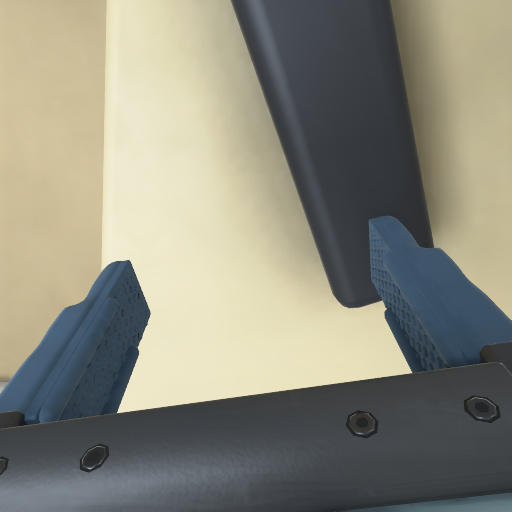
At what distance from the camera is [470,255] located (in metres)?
0.251

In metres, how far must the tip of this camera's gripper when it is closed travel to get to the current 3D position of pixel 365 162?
0.072

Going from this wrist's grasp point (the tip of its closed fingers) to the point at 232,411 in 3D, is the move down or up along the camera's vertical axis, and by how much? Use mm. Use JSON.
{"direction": "down", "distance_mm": 21}

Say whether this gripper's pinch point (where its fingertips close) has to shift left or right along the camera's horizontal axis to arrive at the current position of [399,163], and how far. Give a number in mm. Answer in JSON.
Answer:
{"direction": "right", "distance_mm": 67}

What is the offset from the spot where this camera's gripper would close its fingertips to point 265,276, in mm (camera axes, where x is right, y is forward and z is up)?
(8, 104, -9)

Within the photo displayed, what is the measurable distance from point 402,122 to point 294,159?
0.162 ft

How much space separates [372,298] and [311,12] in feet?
0.460

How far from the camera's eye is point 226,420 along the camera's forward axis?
2.45 inches

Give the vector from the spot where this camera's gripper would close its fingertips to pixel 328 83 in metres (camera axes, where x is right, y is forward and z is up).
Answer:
(0.031, 0.001, 0.077)

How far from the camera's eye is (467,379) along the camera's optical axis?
0.061m

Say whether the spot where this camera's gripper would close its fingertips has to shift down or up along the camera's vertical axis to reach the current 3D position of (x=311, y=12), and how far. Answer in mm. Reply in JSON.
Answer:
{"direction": "up", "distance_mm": 99}

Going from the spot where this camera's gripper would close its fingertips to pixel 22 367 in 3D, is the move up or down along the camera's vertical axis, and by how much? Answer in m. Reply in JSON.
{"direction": "down", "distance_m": 0.025}

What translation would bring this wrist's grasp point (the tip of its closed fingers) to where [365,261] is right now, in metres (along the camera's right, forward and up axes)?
(0.059, 0.042, 0.003)

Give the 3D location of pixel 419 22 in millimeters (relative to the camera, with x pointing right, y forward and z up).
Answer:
(82, 187, 117)

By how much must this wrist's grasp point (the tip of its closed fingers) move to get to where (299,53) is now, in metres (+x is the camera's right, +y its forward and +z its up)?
(0.019, -0.004, 0.087)

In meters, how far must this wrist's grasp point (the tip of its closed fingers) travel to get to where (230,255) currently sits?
0.097

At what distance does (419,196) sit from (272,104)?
0.272ft

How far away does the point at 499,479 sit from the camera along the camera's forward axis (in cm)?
4.7

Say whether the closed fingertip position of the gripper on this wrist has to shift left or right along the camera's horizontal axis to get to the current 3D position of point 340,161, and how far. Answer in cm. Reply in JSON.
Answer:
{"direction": "right", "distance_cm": 4.0}

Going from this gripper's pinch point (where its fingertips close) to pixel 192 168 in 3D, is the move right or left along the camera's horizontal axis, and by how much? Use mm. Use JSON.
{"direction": "left", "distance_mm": 36}
